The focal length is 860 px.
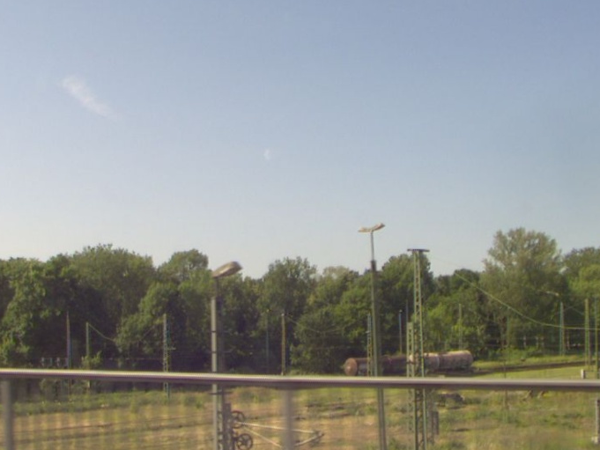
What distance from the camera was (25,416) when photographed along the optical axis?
587 centimetres

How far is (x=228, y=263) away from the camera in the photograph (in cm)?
1721

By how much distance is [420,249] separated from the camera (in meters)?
62.0

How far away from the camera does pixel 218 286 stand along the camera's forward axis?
17.6m

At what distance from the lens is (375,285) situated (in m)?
30.2

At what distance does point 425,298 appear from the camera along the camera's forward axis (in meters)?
61.7

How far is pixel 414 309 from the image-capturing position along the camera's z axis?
61.7m

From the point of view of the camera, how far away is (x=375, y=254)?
1199 inches

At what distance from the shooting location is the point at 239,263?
1714 centimetres
